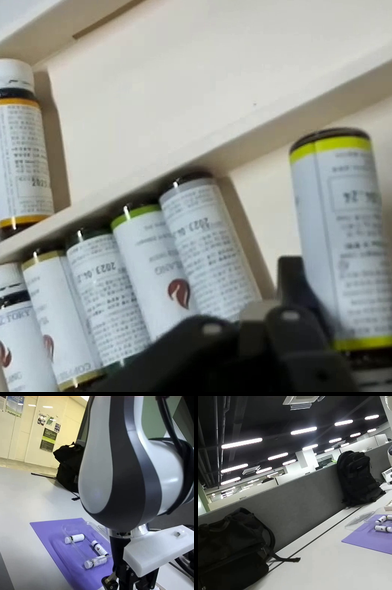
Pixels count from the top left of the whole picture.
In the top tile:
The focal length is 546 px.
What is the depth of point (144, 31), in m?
0.24
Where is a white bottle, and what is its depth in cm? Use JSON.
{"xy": [348, 238], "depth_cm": 14.6}
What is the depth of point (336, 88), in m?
0.20
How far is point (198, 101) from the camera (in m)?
0.23
